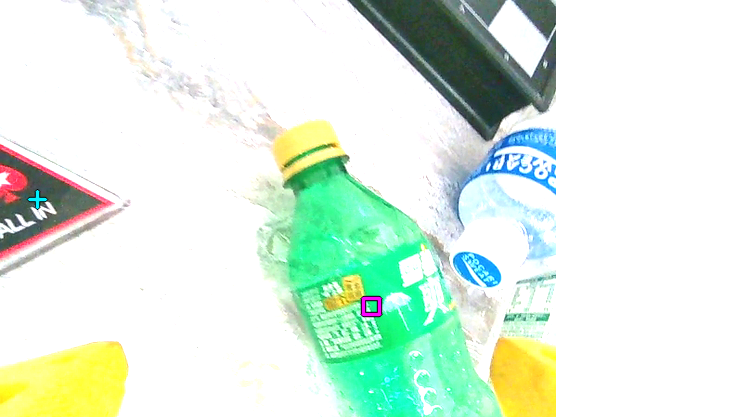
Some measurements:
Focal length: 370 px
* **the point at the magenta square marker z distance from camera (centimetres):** 13
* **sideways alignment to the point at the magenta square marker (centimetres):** right: 2
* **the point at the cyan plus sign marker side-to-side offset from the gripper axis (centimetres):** left: 10
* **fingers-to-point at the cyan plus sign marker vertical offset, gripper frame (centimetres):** up: 2
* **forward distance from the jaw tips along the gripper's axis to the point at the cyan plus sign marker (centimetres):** 6
